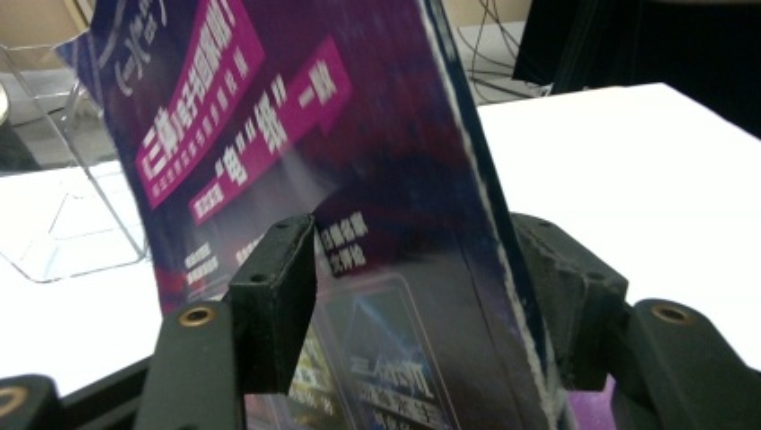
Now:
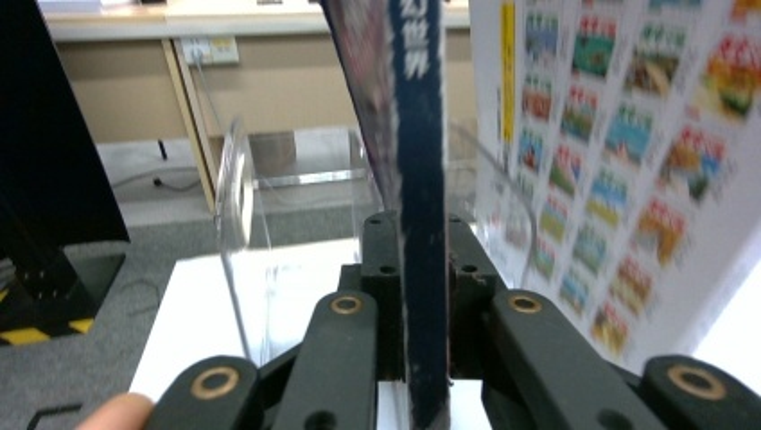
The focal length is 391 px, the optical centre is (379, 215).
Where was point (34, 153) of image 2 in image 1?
out of view
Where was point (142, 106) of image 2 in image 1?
[33, 28]
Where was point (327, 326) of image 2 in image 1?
on the gripper
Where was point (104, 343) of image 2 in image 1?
hidden
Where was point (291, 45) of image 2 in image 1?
out of view
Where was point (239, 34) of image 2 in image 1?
out of view
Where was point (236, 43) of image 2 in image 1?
out of view
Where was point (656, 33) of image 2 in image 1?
out of view
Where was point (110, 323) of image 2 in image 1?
hidden
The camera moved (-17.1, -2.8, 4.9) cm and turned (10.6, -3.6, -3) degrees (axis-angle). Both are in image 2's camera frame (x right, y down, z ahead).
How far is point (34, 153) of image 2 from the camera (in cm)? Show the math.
Match in image 1: out of view, so can't triangulate
Estimated depth ≈ 102.3 cm
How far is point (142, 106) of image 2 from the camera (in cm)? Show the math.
Match in image 1: (33, 28)
Lens distortion: small
With the camera's turn undone = (33, 28) rotated by (-10.6, 3.6, 3) degrees = (103, 102)
Disparity in x = 103 - 142 = -39 px
Pixels from centre = 103 - 379 = -276 px
Depth = (focal length * move right - pixels from centre * move ahead) / disparity = (391 * (-17.1) - (-276) * 4.9) / (-39) = (-6686.1 - (-1352.4)) / (-39) = -5333.7 / (-39) = 136.8 cm
